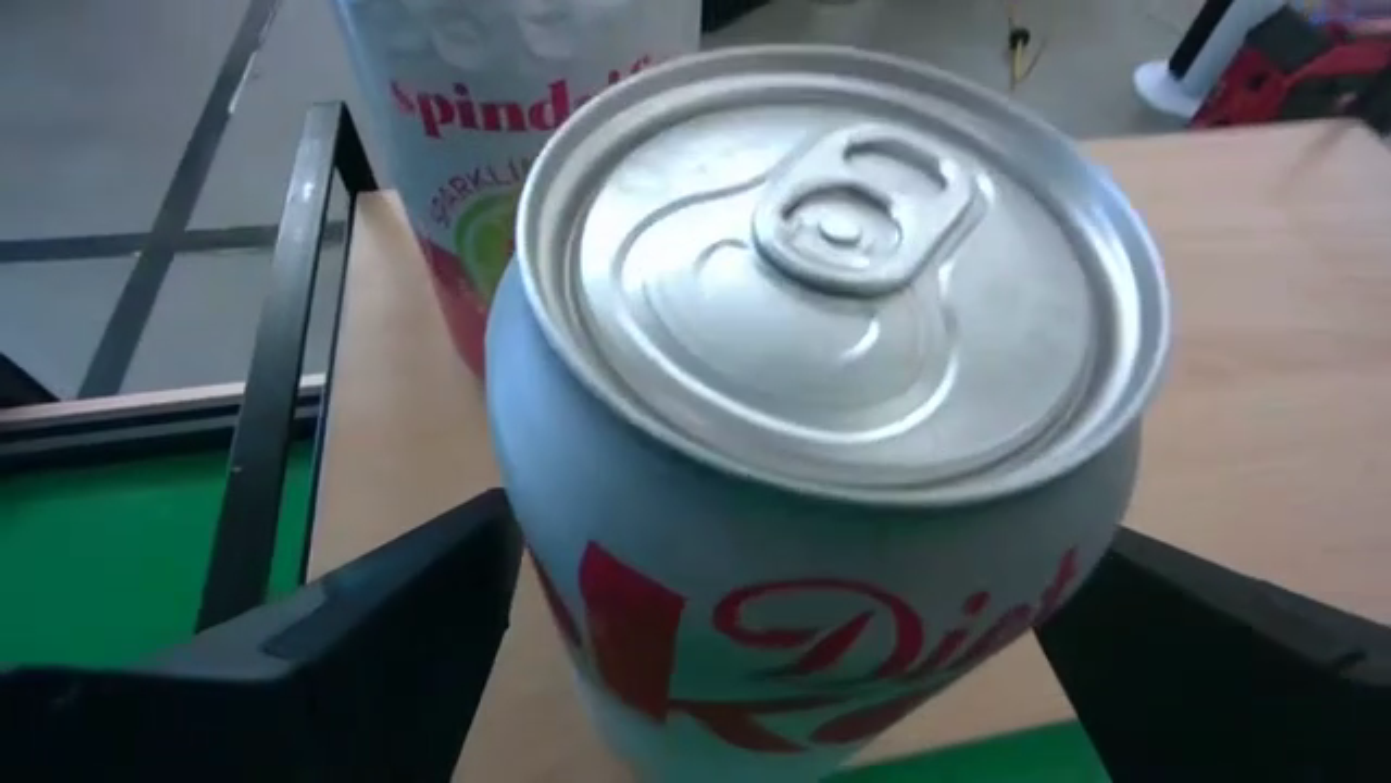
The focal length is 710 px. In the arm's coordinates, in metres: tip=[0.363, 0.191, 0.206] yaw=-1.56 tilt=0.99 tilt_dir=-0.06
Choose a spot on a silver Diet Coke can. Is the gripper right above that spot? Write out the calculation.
Silver Diet Coke can: pixel (837, 394)
Going straight down, the gripper lands at: (767, 522)
Offset right in the picture ≈ -0.003 m
Offset up in the picture ≈ -0.015 m, after correcting for the viewing angle (in raw pixels, the point is above the landing spot)
Picture right, in the arm's axes = (cos(yaw), sin(yaw)) = (cos(-1.56), sin(-1.56)) = (0.011, -1.000)
Picture up, in the arm's axes = (-sin(yaw), cos(yaw)) = (1.000, 0.011)
Move = offset right × picture right + offset up × picture up = -0.003 × (0.011, -1.000) + (-0.015) × (1.000, 0.011) = (-0.015, 0.003) m
Target = tip + move = (0.363, 0.191) + (-0.015, 0.003) = (0.348, 0.194) m
Length of the move = √((-0.015)² + 0.003²) = 0.015 m
Lined up (within 0.02 m)? 0.015 < 0.02, so yes
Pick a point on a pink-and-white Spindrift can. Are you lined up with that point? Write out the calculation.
Pink-and-white Spindrift can: pixel (511, 131)
Going straight down, the gripper lands at: (767, 522)
Offset right in the picture ≈ -0.044 m
Offset up in the picture ≈ 0.053 m
Picture right, in the arm's axes = (cos(yaw), sin(yaw)) = (cos(-1.56), sin(-1.56)) = (0.011, -1.000)
Picture up, in the arm's axes = (-sin(yaw), cos(yaw)) = (1.000, 0.011)
Move = offset right × picture right + offset up × picture up = -0.044 × (0.011, -1.000) + 0.053 × (1.000, 0.011) = (0.053, 0.045) m
Target = tip + move = (0.363, 0.191) + (0.053, 0.045) = (0.416, 0.236) m
Length of the move = √(0.053² + 0.045²) = 0.070 m
Lined up (within 0.02 m)? 0.070 ≥ 0.02, so no
